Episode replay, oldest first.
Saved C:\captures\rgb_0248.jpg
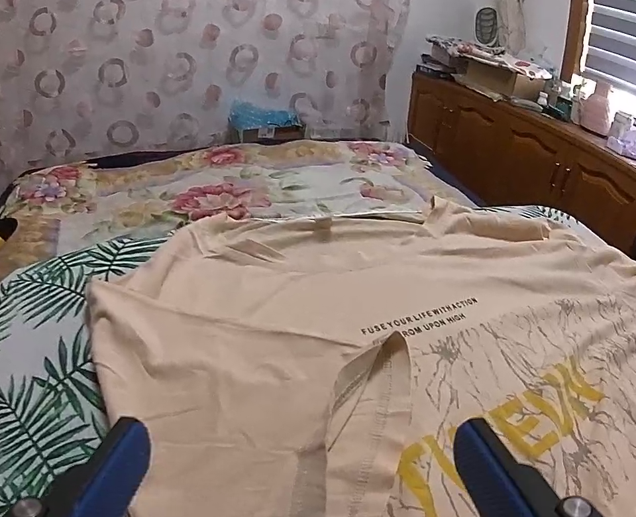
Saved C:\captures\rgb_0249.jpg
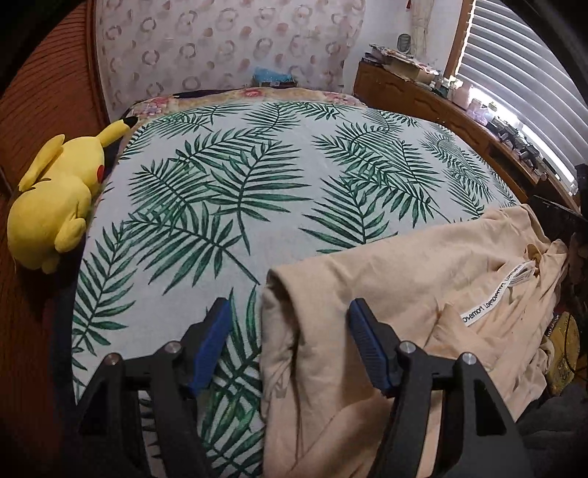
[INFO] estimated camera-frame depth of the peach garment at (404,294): 12.2 cm.
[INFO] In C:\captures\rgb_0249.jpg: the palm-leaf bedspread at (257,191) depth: 18.4 cm.
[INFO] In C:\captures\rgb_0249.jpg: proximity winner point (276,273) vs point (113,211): Point (276,273).
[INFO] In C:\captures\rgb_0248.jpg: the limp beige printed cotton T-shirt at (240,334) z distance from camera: 26.0 cm.
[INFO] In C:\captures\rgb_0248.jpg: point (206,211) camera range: 100.9 cm.
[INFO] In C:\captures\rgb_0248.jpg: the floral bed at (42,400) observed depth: 20.0 cm.
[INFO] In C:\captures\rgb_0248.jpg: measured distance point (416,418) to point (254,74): 201.0 cm.
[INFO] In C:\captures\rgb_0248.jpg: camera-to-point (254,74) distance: 190.0 cm.
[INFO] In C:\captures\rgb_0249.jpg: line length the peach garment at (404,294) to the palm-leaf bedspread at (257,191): 13.7 cm.
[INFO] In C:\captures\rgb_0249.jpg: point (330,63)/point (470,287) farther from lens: Point (330,63).
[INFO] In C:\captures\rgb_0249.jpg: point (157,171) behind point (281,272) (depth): 7.6 cm.
